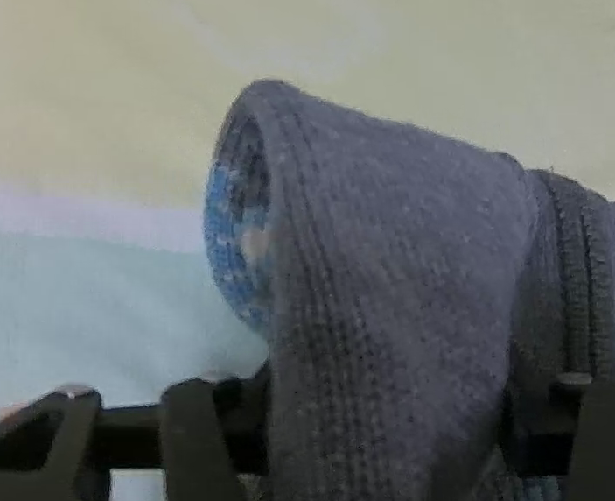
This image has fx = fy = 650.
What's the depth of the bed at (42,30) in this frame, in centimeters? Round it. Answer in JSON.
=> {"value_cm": 26}
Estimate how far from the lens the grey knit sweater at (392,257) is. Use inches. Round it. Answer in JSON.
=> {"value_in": 4}
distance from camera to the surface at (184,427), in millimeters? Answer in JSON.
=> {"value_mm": 89}
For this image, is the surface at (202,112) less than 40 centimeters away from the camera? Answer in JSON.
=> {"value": true}
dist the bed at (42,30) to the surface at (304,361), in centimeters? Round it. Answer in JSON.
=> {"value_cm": 23}
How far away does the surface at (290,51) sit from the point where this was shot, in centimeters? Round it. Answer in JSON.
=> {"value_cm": 28}
